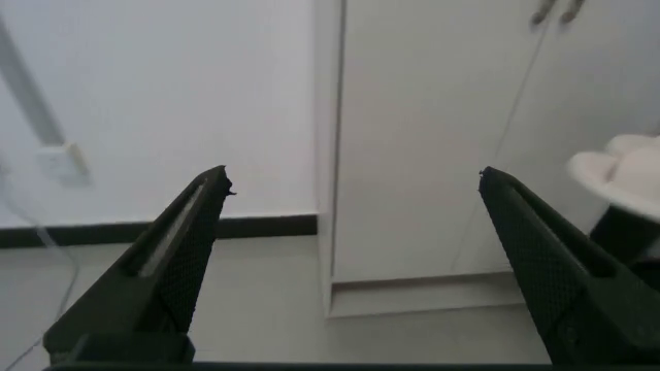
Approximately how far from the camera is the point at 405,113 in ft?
1.212

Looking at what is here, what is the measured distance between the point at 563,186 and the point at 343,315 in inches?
16.47

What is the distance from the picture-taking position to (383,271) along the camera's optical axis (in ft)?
1.815

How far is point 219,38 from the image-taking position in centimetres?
52.3

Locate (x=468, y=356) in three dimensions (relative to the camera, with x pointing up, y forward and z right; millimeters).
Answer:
(-292, 587, 252)

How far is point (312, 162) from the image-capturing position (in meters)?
0.674

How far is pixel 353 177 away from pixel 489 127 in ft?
0.562

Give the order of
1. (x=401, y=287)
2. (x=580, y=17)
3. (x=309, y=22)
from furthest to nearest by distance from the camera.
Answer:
(x=401, y=287), (x=309, y=22), (x=580, y=17)

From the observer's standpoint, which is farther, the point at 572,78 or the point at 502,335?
the point at 502,335

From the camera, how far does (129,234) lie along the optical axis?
734mm

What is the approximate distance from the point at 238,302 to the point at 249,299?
20mm

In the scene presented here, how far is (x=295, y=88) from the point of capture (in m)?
0.579

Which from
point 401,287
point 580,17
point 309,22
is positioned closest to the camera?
point 580,17

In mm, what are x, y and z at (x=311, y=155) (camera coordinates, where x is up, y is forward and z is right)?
(69, 663, -27)

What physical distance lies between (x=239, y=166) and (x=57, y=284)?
1.435ft

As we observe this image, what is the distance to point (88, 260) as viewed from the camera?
28.24 inches

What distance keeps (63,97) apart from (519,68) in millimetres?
668

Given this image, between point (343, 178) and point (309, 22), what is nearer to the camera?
point (343, 178)

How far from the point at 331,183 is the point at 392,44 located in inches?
6.86

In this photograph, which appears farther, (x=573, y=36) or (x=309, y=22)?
(x=309, y=22)

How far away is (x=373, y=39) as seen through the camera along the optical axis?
0.315 meters

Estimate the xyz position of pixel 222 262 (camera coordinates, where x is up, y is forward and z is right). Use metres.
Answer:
(-0.154, 0.723, -0.222)

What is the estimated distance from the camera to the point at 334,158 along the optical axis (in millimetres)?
395
